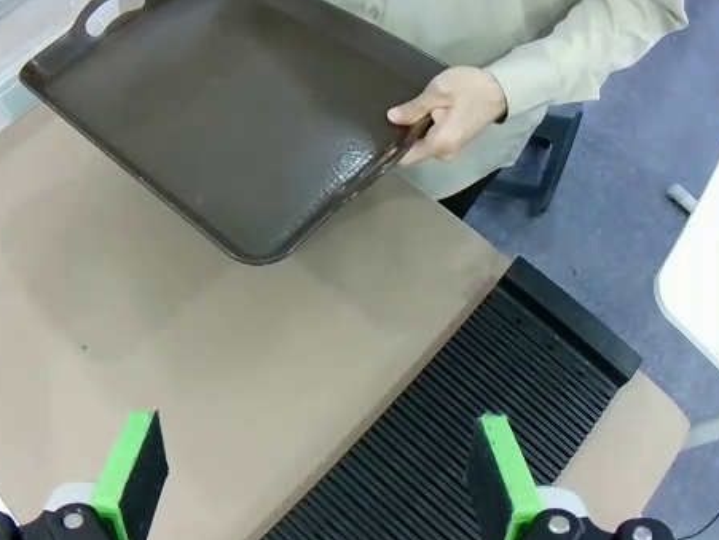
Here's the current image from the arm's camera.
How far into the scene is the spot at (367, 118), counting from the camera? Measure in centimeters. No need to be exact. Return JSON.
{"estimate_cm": 53}
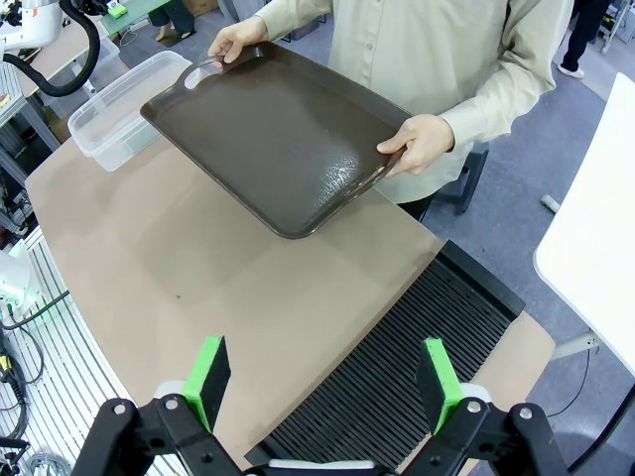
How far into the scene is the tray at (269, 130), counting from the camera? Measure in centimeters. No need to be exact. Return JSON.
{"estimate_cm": 54}
